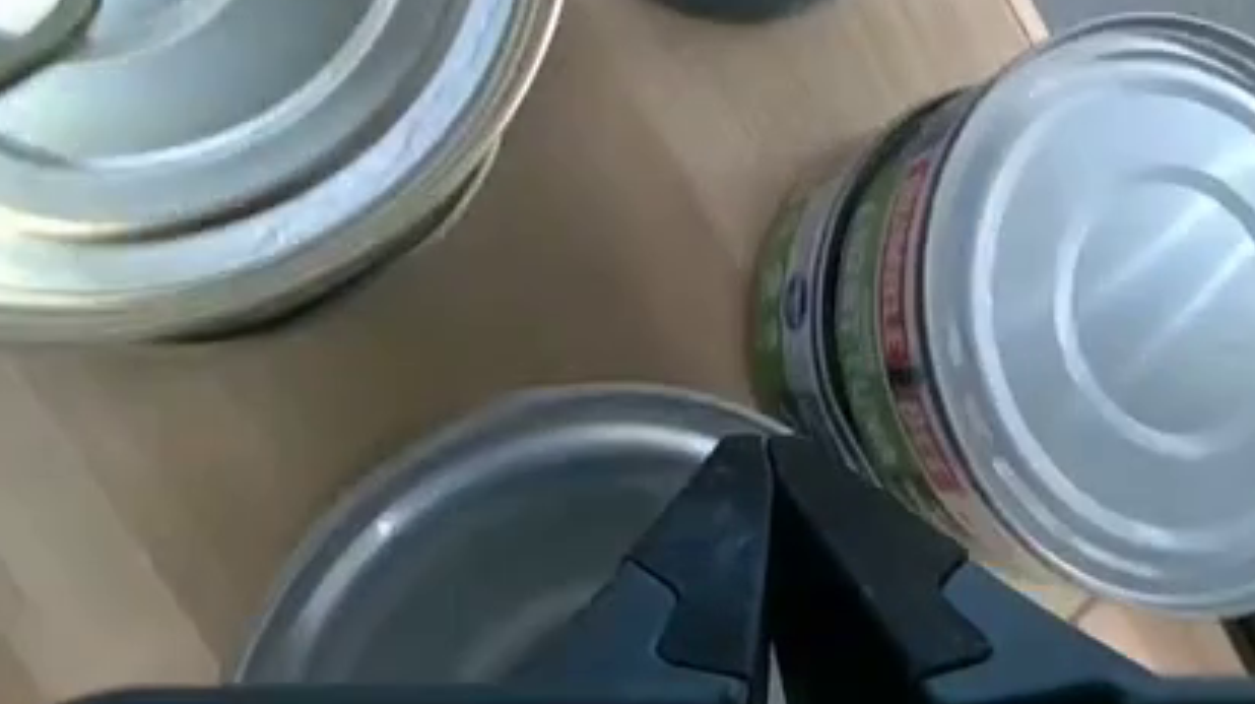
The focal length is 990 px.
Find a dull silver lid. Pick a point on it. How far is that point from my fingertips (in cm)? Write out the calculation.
Where the fingertips would meet: pixel (774, 474), depth ≈ 10.9 cm
Dull silver lid: pixel (1174, 263), depth ≈ 14.7 cm
Forward = object depth - fingertip depth = 14.7 - 10.9 = 3.8 cm
Right of the fingertips ≈ 6.4 cm
Down from the fingertips ≈ -2.5 cm
Total distance = √(forward² + right² + down²) = √(3.8² + 6.4² + (-2.5)²) = 7.9 cm
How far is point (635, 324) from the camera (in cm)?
22.6
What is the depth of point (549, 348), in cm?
22.1
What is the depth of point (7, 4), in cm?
9.0
